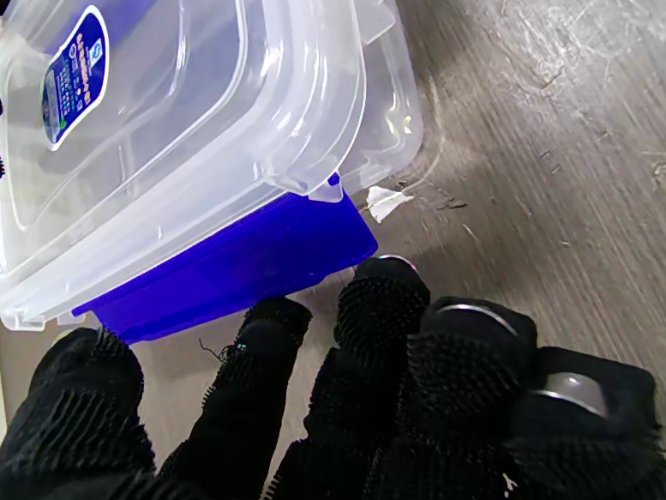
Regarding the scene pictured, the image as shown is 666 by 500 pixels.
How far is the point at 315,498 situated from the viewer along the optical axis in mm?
118

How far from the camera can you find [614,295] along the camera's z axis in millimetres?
121

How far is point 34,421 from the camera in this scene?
0.092 m

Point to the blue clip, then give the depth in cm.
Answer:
(233, 274), 14.8 cm

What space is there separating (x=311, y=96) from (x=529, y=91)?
0.071 metres

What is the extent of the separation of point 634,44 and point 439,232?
0.218 ft

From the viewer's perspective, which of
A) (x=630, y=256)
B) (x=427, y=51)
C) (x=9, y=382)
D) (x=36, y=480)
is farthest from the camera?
(x=9, y=382)

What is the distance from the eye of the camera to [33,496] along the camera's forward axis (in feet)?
0.254

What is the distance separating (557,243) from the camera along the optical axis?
0.421 feet

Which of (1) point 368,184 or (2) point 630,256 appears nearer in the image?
(2) point 630,256

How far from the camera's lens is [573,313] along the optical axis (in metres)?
0.126

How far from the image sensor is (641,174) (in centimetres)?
11.8

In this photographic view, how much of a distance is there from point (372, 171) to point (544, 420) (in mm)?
88

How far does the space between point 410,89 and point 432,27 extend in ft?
0.076

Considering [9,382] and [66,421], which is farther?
[9,382]

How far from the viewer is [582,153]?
4.92 inches

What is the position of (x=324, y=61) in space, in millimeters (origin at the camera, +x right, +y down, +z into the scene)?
(-2, -37, 92)

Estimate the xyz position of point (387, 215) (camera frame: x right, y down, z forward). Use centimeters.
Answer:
(1.7, -1.1, 15.7)
